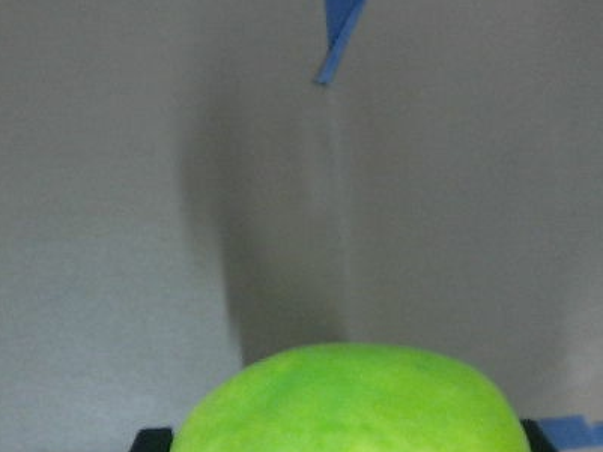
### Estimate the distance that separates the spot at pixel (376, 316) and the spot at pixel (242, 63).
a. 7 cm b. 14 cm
a

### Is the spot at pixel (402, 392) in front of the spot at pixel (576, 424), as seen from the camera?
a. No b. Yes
b

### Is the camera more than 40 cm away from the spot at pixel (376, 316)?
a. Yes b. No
b

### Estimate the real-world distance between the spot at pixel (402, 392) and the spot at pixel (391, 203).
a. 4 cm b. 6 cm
b

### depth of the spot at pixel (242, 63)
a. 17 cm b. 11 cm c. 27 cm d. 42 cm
a

